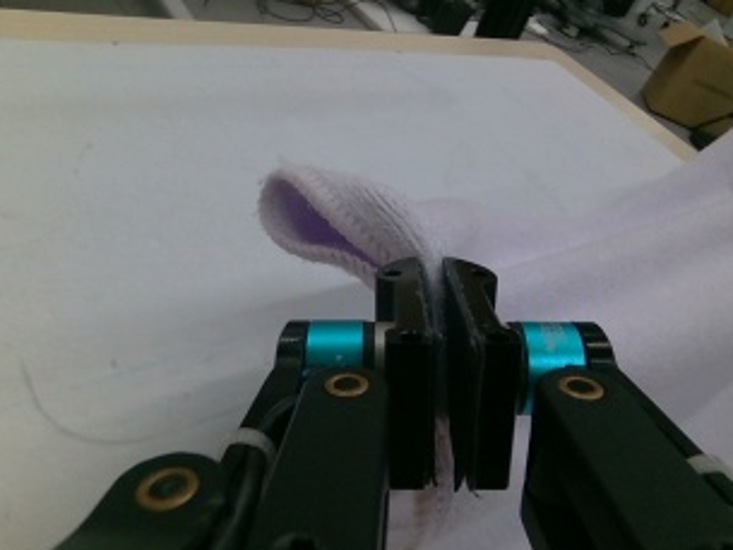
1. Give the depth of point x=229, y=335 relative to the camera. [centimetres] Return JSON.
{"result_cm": 18}
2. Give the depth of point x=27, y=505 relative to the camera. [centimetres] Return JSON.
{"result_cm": 13}
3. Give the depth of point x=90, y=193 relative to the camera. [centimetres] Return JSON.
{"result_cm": 21}
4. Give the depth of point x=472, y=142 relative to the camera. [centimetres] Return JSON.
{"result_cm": 33}
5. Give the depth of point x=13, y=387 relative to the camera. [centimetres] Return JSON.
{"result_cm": 15}
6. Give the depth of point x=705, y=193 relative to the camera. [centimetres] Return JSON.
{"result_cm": 28}
